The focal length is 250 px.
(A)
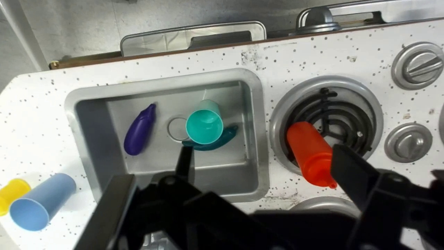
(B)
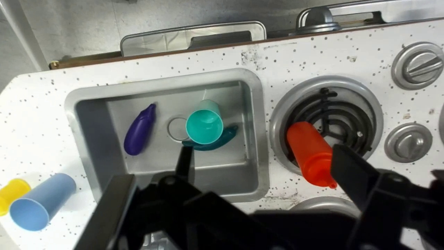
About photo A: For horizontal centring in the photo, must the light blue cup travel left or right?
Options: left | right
right
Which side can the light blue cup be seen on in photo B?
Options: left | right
left
